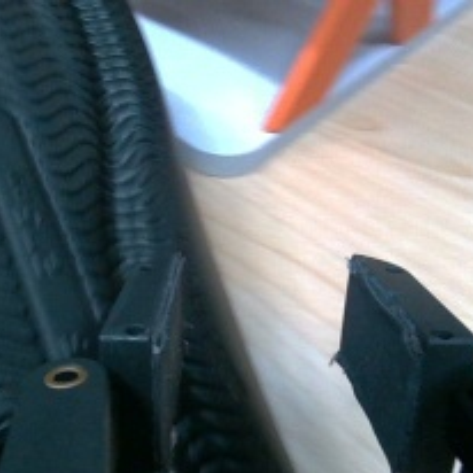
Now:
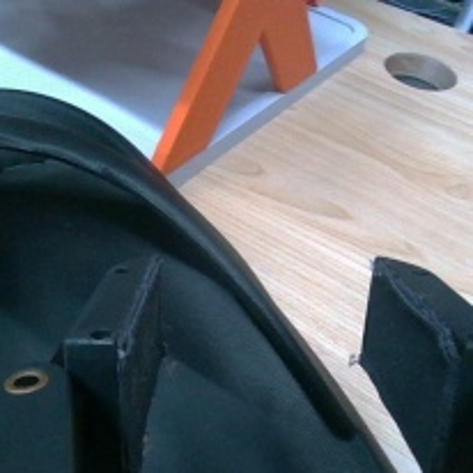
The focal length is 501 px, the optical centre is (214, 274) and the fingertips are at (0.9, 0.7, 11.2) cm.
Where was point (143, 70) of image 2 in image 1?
[253, 21]
